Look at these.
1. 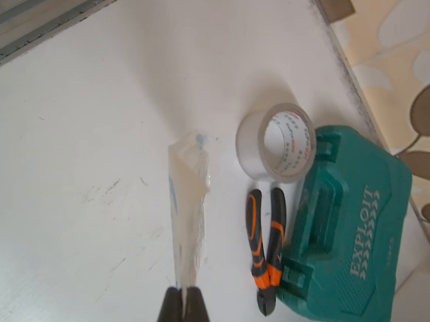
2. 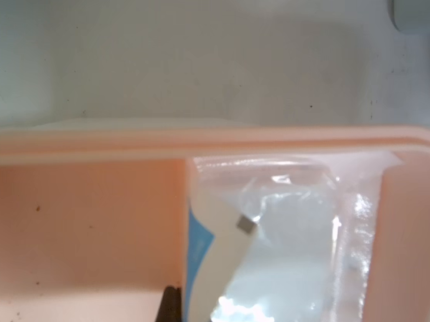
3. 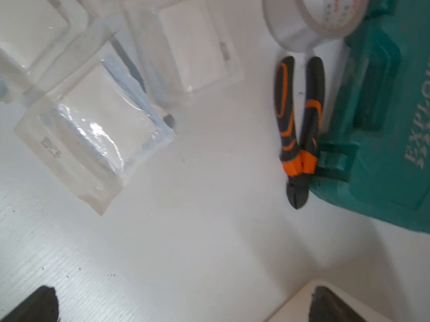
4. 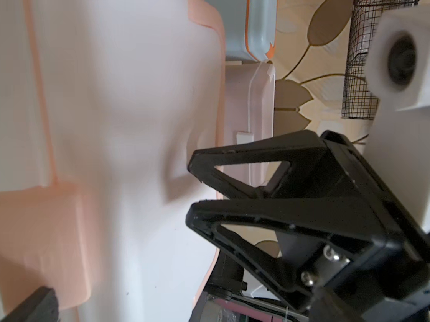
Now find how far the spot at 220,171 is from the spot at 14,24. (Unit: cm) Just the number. 13.6
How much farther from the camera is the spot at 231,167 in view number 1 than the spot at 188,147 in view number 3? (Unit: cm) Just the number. 8.8
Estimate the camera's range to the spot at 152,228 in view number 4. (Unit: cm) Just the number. 12.4
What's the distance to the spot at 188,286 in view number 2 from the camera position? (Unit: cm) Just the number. 8.0
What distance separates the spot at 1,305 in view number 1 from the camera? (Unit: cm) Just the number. 21.4
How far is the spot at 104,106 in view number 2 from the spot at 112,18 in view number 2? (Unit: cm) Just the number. 6.1
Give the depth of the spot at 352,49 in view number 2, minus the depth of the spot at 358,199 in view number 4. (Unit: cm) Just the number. 12.0
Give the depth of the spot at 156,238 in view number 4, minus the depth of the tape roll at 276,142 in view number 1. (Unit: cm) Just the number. -25.5
